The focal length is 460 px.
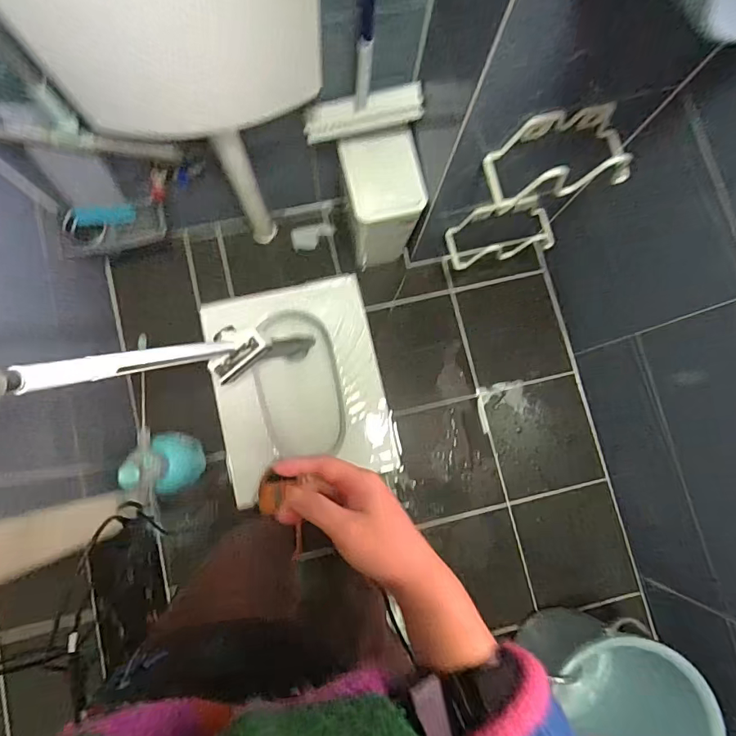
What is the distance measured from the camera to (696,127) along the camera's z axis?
74.1cm

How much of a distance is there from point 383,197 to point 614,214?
499mm

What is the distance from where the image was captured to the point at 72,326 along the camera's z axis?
100.0cm

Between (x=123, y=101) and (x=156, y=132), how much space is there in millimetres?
73

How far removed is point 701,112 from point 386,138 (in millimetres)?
555

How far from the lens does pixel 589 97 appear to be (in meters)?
0.856

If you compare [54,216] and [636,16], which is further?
[54,216]

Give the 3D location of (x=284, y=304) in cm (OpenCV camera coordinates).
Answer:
(-23.1, -17.5, 128.1)

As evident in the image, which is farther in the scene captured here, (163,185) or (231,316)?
(231,316)

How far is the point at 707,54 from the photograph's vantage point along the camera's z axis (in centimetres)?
71.9

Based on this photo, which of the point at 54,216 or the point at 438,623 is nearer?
the point at 438,623

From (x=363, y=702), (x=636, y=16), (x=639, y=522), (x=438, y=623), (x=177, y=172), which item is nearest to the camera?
(x=363, y=702)

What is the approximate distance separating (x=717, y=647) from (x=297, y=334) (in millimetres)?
1224

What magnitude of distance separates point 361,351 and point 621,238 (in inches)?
26.44

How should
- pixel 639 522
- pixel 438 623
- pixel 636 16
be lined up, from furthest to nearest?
pixel 639 522 > pixel 636 16 > pixel 438 623

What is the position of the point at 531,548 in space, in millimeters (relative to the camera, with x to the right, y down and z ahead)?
(425, 469, 1210)

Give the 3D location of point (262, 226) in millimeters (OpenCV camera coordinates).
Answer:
(-272, -364, 1201)

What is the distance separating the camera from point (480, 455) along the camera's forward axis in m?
1.245

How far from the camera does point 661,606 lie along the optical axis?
3.728ft

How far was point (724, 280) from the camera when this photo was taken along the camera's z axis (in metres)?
0.757

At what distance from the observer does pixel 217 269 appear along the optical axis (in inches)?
50.63

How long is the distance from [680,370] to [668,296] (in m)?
0.147

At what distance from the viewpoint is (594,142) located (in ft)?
2.791
